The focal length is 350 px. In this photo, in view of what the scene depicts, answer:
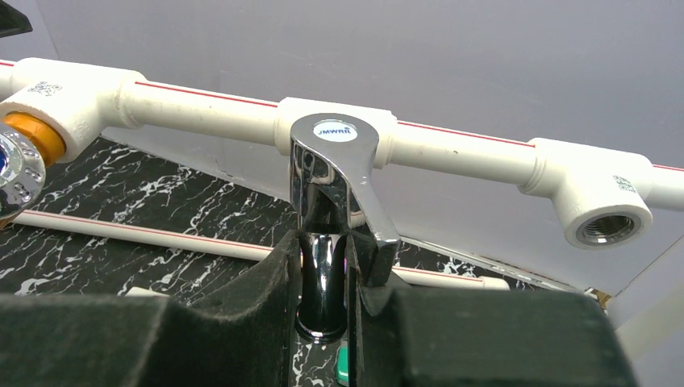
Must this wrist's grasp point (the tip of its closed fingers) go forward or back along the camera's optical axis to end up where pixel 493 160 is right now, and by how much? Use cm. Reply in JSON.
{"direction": "forward", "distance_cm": 4.5}

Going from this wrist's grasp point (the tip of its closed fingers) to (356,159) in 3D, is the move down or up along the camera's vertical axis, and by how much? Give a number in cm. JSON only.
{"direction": "up", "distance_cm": 2.9}

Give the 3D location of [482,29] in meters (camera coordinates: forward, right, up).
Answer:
(0.457, 0.185, 0.221)

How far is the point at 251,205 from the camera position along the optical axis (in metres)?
0.691

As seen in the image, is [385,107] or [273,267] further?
[385,107]

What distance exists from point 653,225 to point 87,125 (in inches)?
27.71

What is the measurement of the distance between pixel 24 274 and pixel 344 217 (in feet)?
2.114

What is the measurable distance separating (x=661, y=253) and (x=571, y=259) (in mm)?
122

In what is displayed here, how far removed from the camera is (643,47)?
1.355ft

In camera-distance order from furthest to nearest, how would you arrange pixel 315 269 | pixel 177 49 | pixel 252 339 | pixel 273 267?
pixel 177 49 > pixel 315 269 > pixel 273 267 > pixel 252 339

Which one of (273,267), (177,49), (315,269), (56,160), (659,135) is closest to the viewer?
(273,267)

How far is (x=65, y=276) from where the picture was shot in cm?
52.6

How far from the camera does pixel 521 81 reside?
477 mm

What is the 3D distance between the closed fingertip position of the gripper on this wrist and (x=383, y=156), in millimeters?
68

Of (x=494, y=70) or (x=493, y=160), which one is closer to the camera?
(x=493, y=160)

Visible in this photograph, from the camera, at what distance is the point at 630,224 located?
17.6cm

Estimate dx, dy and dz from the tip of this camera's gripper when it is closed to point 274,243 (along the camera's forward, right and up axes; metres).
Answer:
(0.477, -0.114, -0.066)

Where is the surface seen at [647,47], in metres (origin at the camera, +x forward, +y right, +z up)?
(0.412, 0.362, 0.178)

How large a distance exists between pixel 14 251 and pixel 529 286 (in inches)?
33.83

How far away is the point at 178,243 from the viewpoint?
1.929 feet

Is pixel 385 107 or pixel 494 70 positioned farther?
pixel 385 107

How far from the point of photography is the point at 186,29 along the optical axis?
23.11 inches

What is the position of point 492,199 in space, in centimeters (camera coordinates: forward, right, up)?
(59.6, 25.6, -0.4)

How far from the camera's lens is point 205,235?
0.622 metres

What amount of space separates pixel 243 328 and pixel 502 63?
515 mm

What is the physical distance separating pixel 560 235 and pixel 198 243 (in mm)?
617

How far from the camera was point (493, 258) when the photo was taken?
665mm
